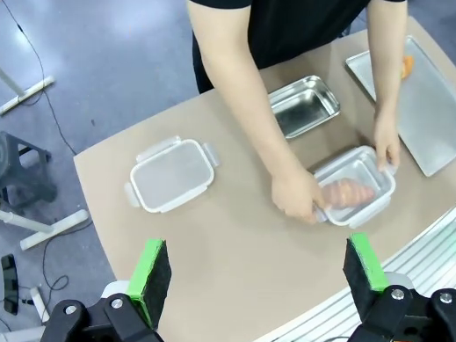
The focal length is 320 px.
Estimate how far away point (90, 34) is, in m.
1.984
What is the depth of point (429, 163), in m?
0.792
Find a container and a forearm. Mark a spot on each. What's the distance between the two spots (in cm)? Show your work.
Container: pixel (172, 172), depth ≈ 74.2 cm
Forearm: pixel (387, 17), depth ≈ 63.5 cm
Gap across the image ≈ 60.9 cm
Depth gap = 74.2 - 63.5 = 10.7 cm
Straight-line distance = √(gap across the image² + depth gap²) = √(60.9² + 10.7²) = 61.8 cm
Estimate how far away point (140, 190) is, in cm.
72.2
